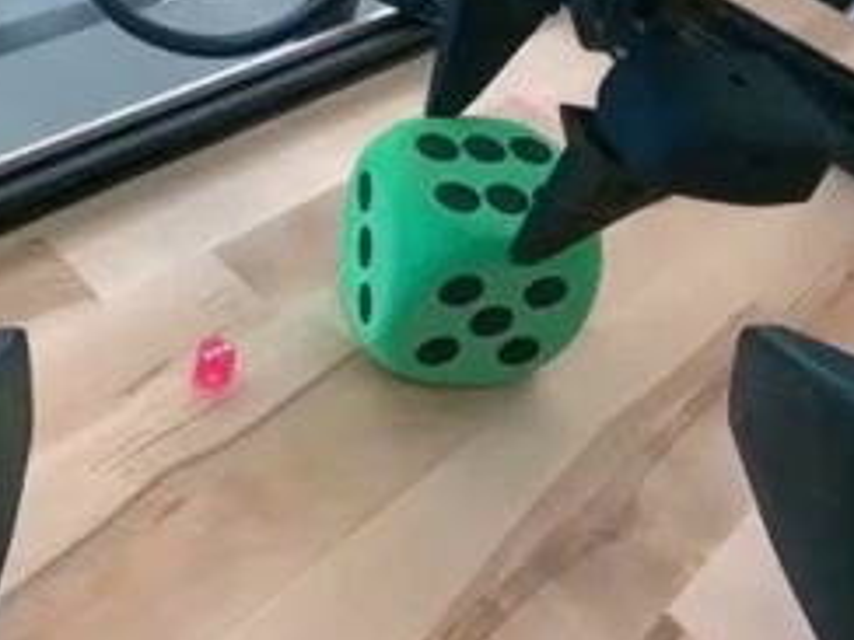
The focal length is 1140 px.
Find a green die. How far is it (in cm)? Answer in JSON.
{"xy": [463, 316], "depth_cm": 41.4}
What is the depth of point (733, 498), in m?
0.43
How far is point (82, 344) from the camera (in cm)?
42.5
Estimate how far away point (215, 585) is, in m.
0.36
